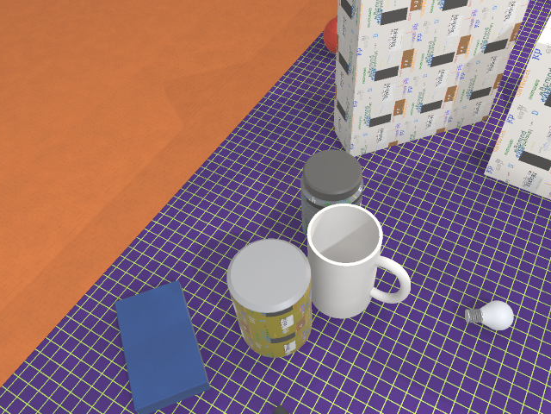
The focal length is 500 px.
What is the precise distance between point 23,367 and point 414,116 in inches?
20.70

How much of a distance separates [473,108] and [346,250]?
0.287 metres

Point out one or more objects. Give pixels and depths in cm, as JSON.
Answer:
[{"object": "can", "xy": [271, 296], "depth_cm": 42.1}, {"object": "mug", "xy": [349, 244], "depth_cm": 52.7}]

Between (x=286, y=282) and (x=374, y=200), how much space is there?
22.9 centimetres

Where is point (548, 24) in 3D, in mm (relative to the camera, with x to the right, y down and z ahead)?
(274, -183, 486)

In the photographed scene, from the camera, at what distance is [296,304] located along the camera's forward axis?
1.392ft

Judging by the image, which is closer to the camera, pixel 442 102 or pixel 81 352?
pixel 81 352

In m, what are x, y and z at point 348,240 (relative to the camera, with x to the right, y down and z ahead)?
(0.077, 0.035, 0.521)

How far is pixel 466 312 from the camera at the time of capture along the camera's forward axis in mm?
498

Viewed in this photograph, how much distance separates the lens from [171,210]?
0.625m

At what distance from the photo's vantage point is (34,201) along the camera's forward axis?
5.758ft

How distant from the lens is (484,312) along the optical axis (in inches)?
19.27

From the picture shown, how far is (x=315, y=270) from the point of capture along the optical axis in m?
0.470

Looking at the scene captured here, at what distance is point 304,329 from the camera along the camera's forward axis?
1.565ft

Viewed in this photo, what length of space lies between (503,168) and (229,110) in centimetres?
148.5

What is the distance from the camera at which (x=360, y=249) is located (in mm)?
523

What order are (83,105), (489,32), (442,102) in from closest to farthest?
(489,32) → (442,102) → (83,105)
